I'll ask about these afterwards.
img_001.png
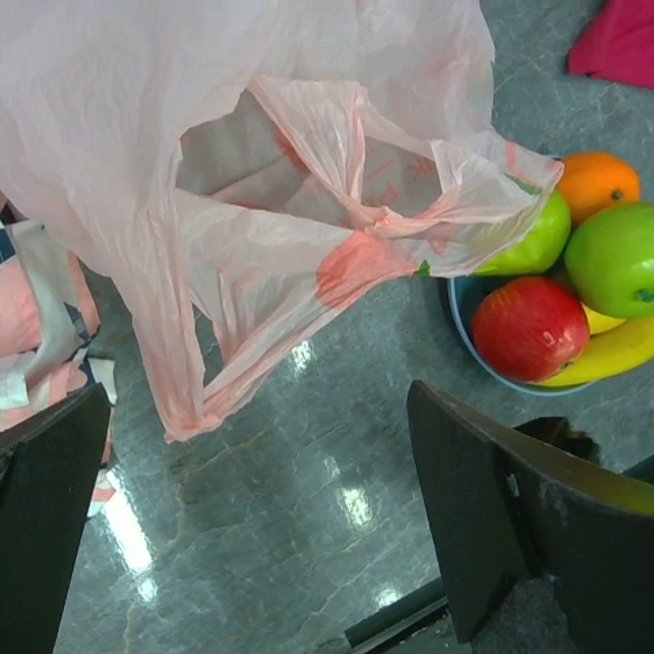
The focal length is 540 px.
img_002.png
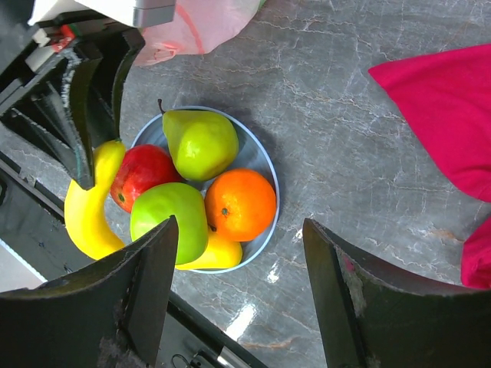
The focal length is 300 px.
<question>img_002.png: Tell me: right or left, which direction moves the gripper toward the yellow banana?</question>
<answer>left</answer>
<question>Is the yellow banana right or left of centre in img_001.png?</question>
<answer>right</answer>
